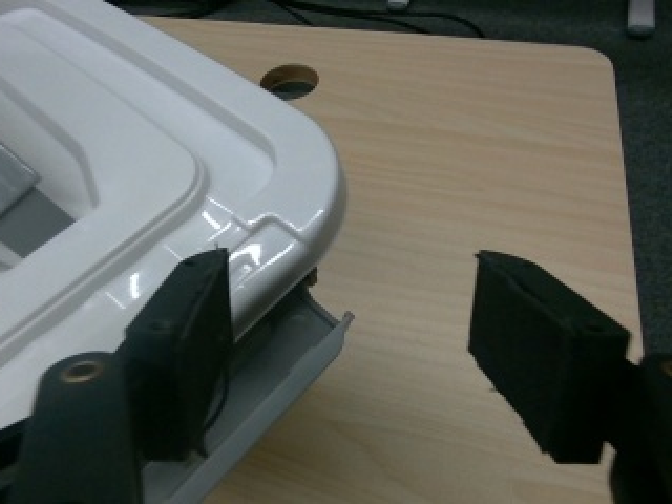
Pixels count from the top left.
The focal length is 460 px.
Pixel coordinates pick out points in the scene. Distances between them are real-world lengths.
> How long would a straight line from the spot at (x=517, y=160) to the spot at (x=402, y=108) be? Use a full sentence.
From the spot at (x=517, y=160) to the spot at (x=402, y=108) it is 0.095 metres.
> How long would a straight line from the spot at (x=612, y=271) to the spot at (x=570, y=330) be? Use a full sentence.
From the spot at (x=612, y=271) to the spot at (x=570, y=330) it is 0.232 metres.
> How long would a straight line from the spot at (x=515, y=68) to the spot at (x=68, y=425) be? Use a full sentence.
From the spot at (x=515, y=68) to the spot at (x=68, y=425) it is 0.408 metres.
> Guess how far the spot at (x=515, y=68) is from the lens. Use a full sentence.
The camera's distance to the spot at (x=515, y=68) comes out to 0.378 metres.
> Is the spot at (x=402, y=108) in front of the spot at (x=68, y=425), as seen from the camera? True or false?
false
> What distance is the spot at (x=570, y=330) from the camera at? Use a full sentence.
The spot at (x=570, y=330) has a depth from the camera of 0.070 metres.
